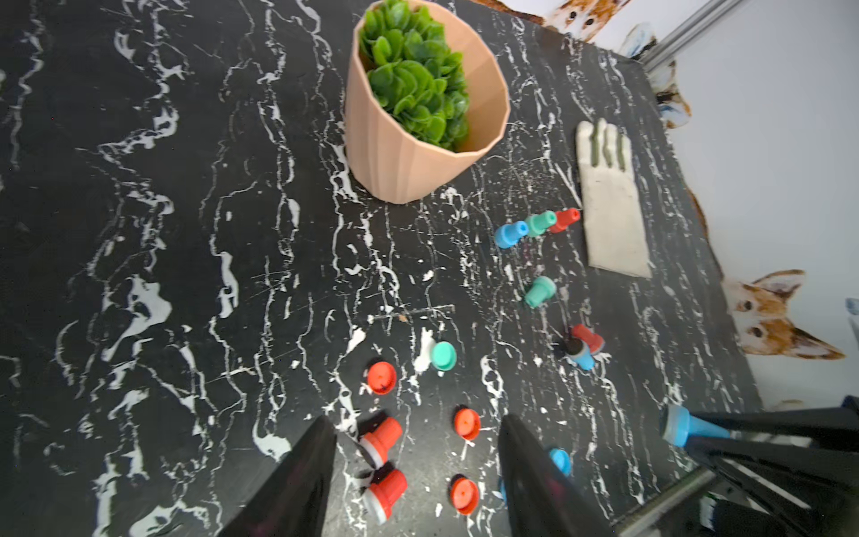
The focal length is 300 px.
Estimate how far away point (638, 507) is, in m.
0.364
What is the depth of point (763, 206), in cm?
54.5
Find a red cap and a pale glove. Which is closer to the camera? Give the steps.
Red cap: at (463, 491), depth: about 28.2 cm
Pale glove: at (615, 239), depth: about 45.8 cm
Comparison: 28.2 < 45.8
Closer: red cap
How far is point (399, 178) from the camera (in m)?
0.257
